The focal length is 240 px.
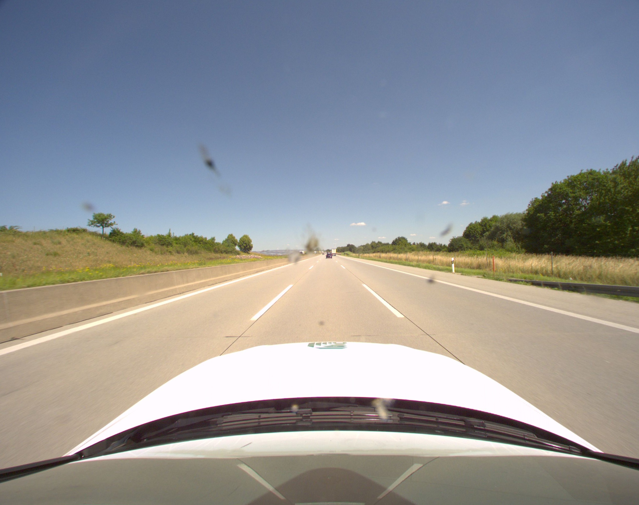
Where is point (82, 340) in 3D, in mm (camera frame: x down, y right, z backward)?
(1591, -4338, -4290)

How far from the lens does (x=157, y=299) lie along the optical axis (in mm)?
8300

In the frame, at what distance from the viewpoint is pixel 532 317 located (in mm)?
5322

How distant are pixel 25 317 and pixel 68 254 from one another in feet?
130

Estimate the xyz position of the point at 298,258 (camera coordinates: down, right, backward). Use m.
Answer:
(1.62, -5.34, -50.82)

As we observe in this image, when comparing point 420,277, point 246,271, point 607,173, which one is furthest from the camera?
point 607,173

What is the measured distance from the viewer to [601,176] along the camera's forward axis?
35.7 metres

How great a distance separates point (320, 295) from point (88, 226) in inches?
2084

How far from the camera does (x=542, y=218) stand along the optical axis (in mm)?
41799

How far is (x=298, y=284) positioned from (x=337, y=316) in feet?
20.9

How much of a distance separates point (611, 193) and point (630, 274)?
111ft

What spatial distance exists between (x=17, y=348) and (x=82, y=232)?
52570 millimetres

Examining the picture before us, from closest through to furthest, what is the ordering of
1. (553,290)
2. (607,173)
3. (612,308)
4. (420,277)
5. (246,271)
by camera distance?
(612,308), (553,290), (420,277), (246,271), (607,173)

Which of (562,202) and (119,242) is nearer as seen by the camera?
(562,202)

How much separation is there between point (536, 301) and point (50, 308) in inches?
486

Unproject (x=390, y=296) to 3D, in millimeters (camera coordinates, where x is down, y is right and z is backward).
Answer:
(1540, 2295, -8297)

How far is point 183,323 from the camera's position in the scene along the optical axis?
17.6ft

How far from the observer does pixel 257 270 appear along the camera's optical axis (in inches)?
808

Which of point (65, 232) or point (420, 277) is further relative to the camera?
point (65, 232)

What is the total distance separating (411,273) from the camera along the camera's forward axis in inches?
672

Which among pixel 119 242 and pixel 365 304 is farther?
pixel 119 242

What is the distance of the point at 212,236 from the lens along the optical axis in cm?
7786

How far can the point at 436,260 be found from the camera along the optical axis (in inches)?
1127
